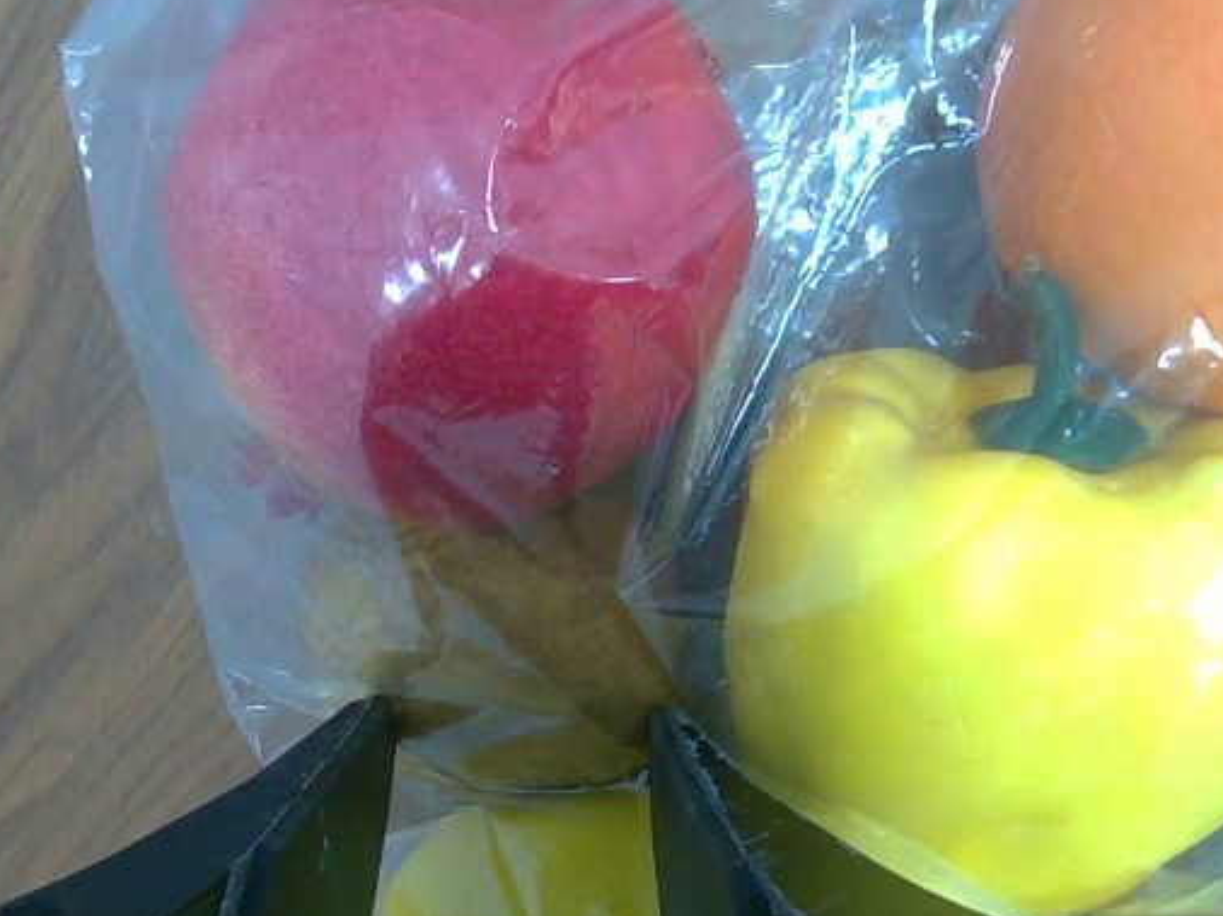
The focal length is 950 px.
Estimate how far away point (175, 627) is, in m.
0.195
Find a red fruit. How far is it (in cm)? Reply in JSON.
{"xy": [462, 199], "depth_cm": 11.3}
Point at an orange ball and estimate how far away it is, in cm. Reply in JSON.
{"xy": [1154, 112], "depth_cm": 10.7}
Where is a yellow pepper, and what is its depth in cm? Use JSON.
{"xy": [1026, 639], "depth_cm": 10.9}
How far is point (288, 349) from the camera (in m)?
0.120
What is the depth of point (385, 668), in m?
0.151
